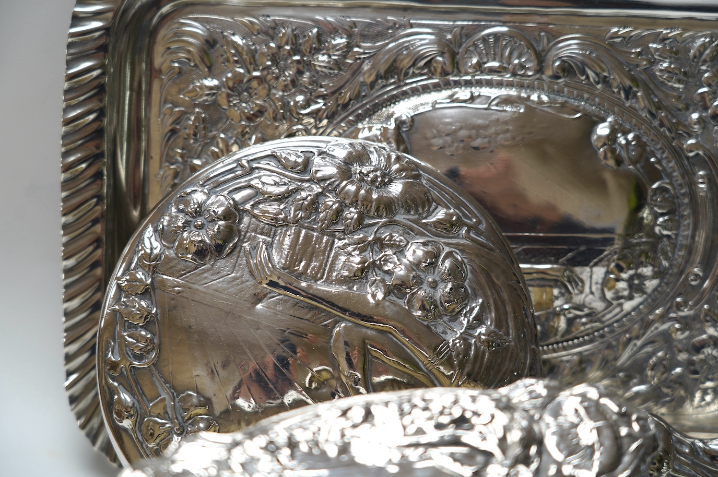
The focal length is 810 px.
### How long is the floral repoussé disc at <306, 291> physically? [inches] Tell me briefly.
The span of the floral repoussé disc at <306, 291> along its longest direction is 4.1 in.

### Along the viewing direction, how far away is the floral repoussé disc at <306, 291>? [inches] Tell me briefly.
From the viewpoint of this photo, the floral repoussé disc at <306, 291> is 7.8 in away.

